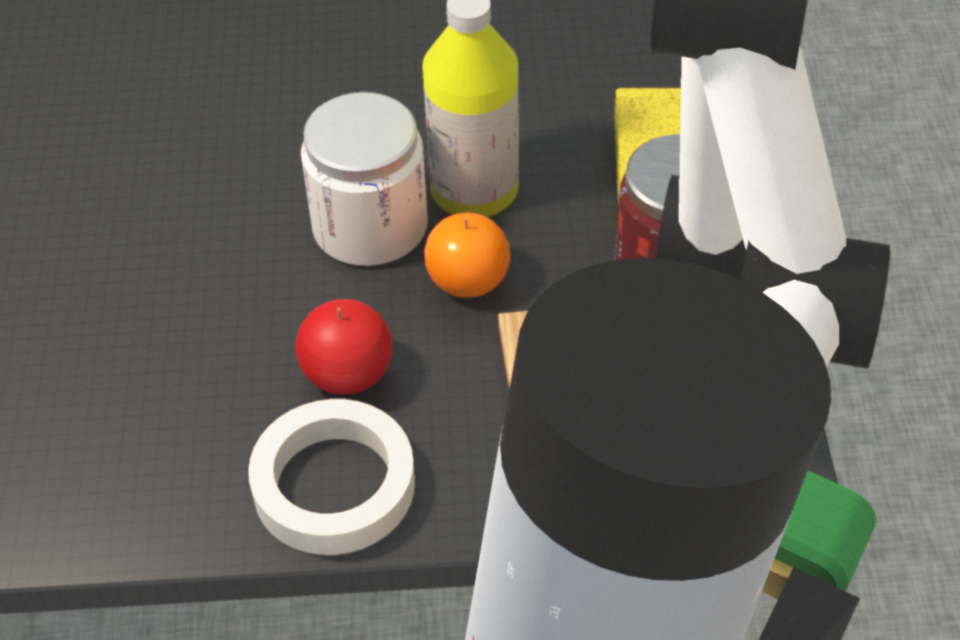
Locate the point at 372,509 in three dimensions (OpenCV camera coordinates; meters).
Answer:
(-0.069, 0.121, 1.010)

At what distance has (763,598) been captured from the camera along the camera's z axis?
2029 millimetres

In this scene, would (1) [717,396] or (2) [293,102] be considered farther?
(2) [293,102]

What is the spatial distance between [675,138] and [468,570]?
32.7 cm

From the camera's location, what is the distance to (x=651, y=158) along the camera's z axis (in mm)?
1073

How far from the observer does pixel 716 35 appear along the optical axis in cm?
64.3

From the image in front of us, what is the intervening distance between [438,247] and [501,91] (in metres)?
0.119

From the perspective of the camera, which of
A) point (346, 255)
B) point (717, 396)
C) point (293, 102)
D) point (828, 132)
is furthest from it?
point (828, 132)

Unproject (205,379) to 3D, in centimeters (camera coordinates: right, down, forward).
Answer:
(-19.3, 4.2, 111.0)

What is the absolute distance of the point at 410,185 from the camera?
112.9 centimetres

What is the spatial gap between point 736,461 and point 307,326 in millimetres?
683

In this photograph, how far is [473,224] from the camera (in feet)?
3.686

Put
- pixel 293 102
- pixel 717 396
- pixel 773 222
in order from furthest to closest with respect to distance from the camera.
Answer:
pixel 293 102
pixel 773 222
pixel 717 396

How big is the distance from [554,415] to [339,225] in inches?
29.07

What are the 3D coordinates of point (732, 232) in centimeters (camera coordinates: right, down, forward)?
(14.0, -4.9, 87.6)

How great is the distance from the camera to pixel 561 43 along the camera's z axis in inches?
52.47

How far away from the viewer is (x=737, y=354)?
44.3 centimetres

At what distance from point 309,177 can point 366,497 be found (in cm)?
23.9

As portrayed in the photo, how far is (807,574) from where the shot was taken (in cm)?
56.9

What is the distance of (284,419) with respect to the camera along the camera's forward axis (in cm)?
105.7

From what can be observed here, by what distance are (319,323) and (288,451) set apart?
8.8cm

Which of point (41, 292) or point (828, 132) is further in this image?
point (828, 132)
